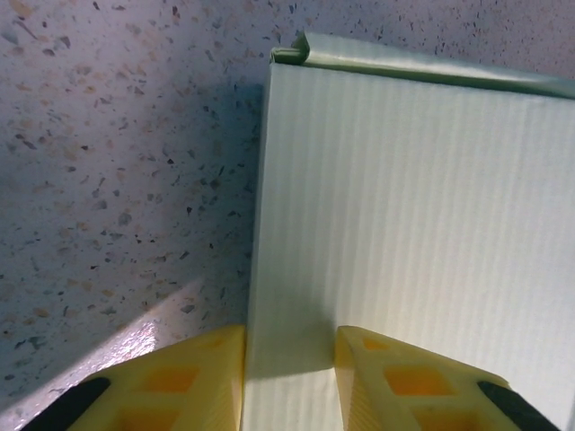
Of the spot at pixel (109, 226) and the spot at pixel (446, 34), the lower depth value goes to the spot at pixel (109, 226).
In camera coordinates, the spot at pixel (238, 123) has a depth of 11.5 centimetres.
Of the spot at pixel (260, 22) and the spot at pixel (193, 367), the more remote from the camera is the spot at pixel (260, 22).
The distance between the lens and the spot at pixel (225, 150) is 11.3 centimetres.
